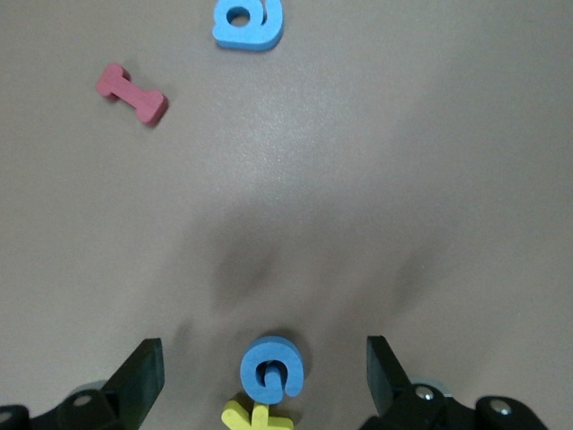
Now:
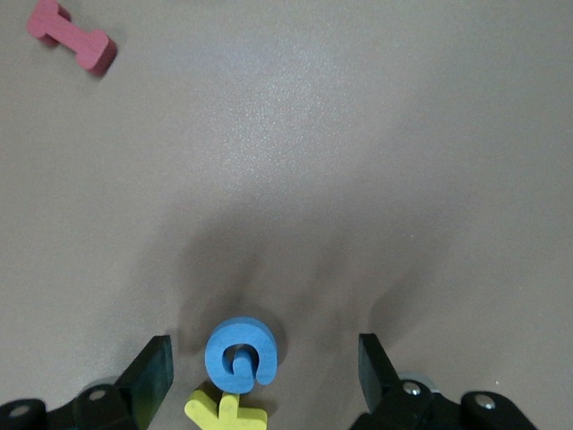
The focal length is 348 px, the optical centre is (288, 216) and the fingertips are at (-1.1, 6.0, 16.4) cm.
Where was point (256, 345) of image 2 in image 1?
[285, 361]
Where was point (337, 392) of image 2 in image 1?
[356, 404]
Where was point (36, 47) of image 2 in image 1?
[101, 102]
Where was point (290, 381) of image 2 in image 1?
[314, 393]
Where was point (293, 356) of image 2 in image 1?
[317, 370]
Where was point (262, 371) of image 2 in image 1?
[290, 384]
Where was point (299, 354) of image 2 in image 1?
[322, 368]
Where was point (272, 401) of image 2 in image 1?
[298, 411]
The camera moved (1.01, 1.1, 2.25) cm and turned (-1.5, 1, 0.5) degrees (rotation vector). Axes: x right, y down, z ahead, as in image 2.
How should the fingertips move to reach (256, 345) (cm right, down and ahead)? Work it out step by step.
In image 1: (285, 361)
Lens distortion: small
Without the rotation = (285, 361) rotated by (1.5, -1, -0.5) degrees = (280, 351)
Disparity in x = 280 - 256 = 24 px
Pixels from centre = 280 - 288 = -8 px
Depth = (focal length · move right - pixels from centre · move ahead) / disparity = (348 · 1.01 - (-8) · 2.25) / 24 = (351.48 - (-18)) / 24 = 369.48 / 24 = 15.4 cm
Right of the camera = (x - centre x) · depth / focal length = (256 - 288) · 15.4 / 348 = -1.4 cm
Down from the camera = (y - centre y) · depth / focal length = (345 - 216) · 15.4 / 348 = 5.7 cm
Offset = (right, down, depth) - fingertips = (-1.4, 5.7, 15.4) - (-1.1, 6.0, 16.4) = (-0.3, -0.3, -1.0) cm
Between the fingers? yes
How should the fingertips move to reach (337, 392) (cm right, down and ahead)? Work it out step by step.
In image 1: (356, 404)
Lens distortion: small
Without the rotation = (356, 404) rotated by (1.5, -1, -0.5) degrees = (350, 391)
Disparity in x = 350 - 337 = 13 px
Pixels from centre = 350 - 288 = 62 px
Depth = (focal length · move right - pixels from centre · move ahead) / disparity = (348 · 1.01 - 62 · 2.25) / 13 = (351.48 - 139.5) / 13 = 211.98 / 13 = 16.3 cm
Right of the camera = (x - centre x) · depth / focal length = (337 - 288) · 16.3 / 348 = 2.3 cm
Down from the camera = (y - centre y) · depth / focal length = (392 - 216) · 16.3 / 348 = 8.2 cm
Offset = (right, down, depth) - fingertips = (2.3, 8.2, 16.3) - (-1.1, 6.0, 16.4) = (3.4, 2.2, -0.1) cm
Between the fingers? no
